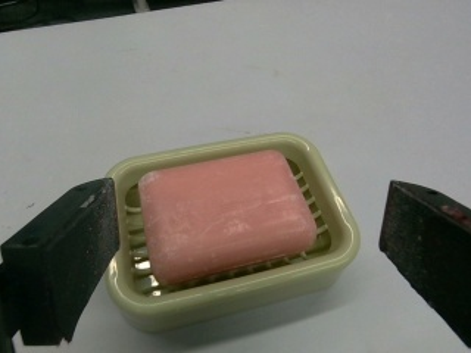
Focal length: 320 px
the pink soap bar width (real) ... 5.1 centimetres
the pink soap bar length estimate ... 7.4 centimetres
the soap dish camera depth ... 13.3 centimetres
